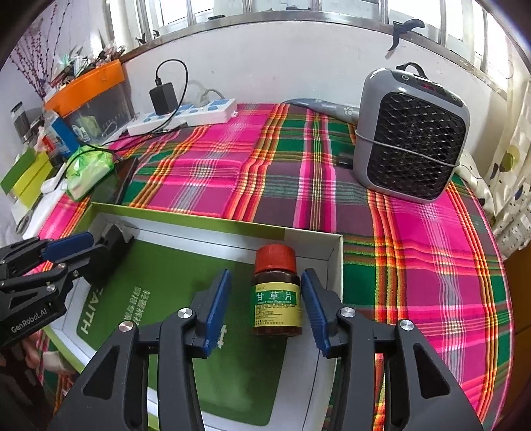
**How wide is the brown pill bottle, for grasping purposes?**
approximately 1.1 in

